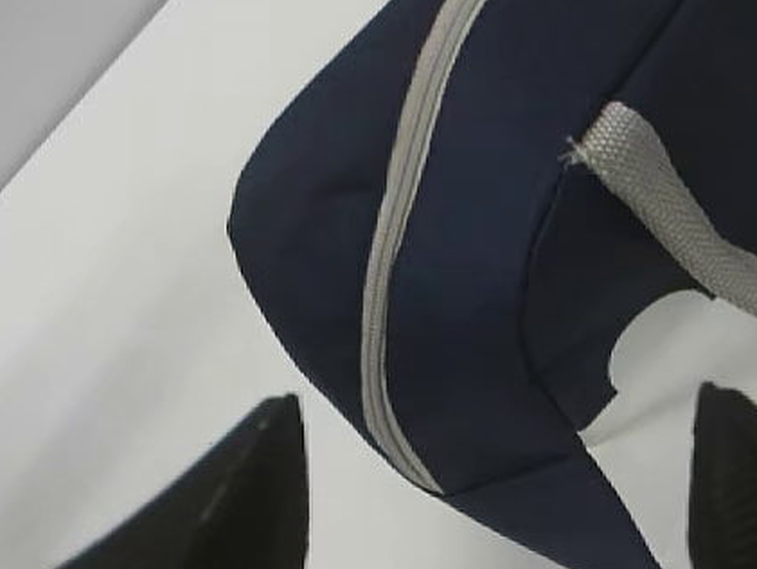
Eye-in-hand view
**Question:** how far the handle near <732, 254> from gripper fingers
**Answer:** Around 13.5cm.

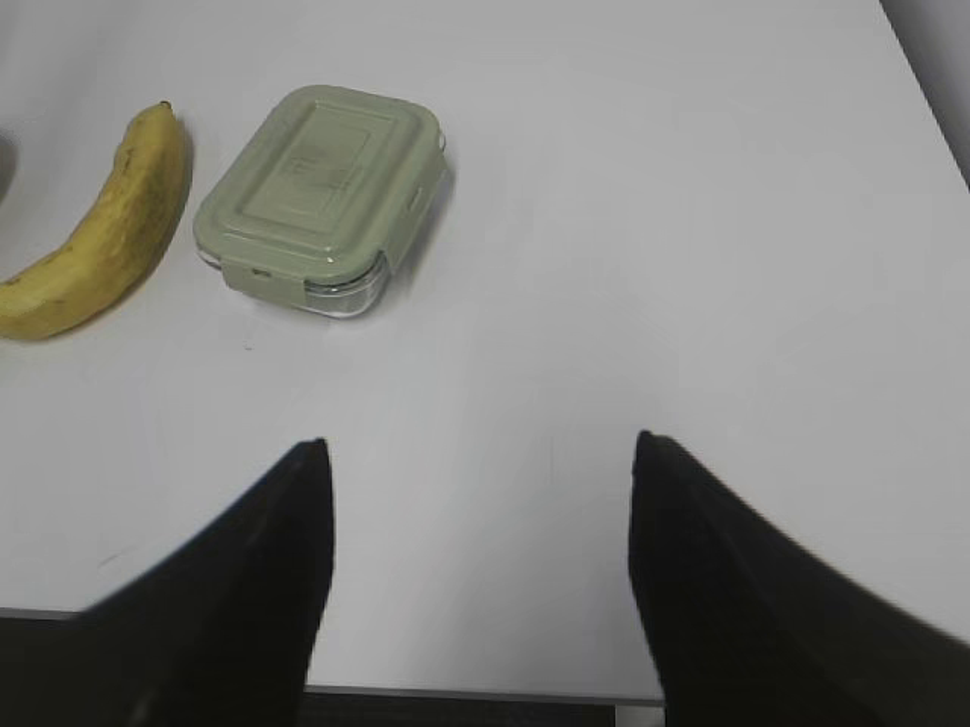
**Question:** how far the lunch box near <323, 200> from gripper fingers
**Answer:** Around 30.0cm.

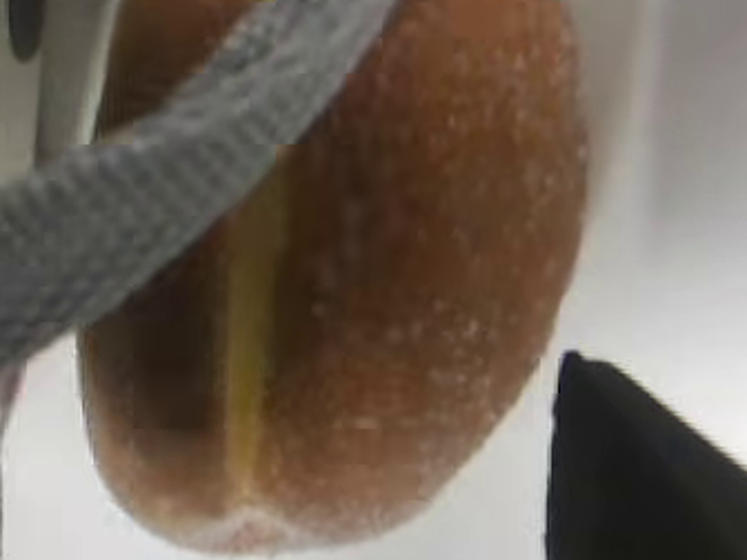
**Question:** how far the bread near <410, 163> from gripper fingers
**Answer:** Around 3.8cm.

